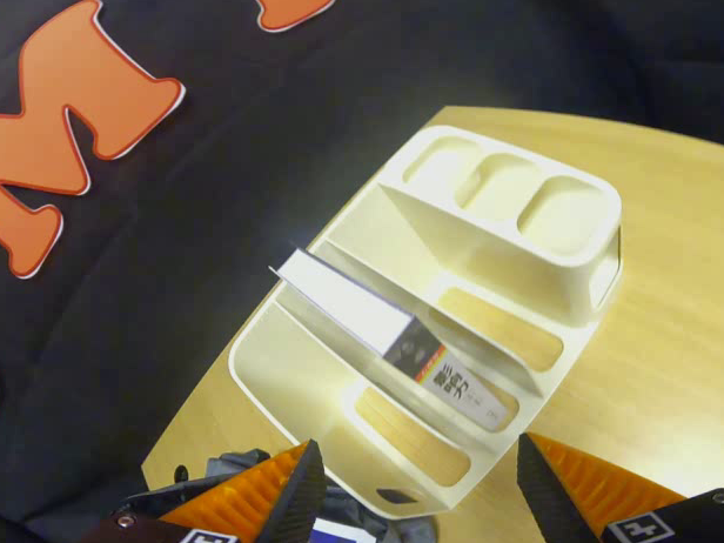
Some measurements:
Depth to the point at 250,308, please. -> Around 74.9 cm.
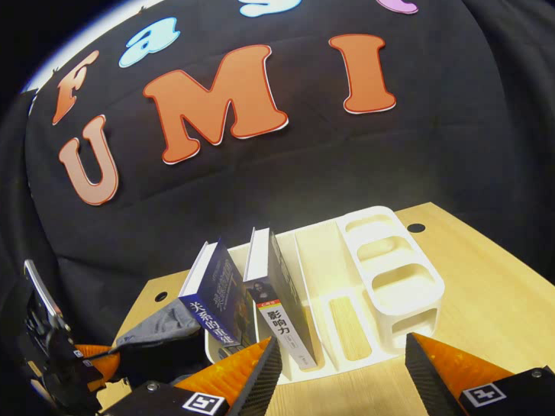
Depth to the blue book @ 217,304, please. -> Around 30.0 cm.
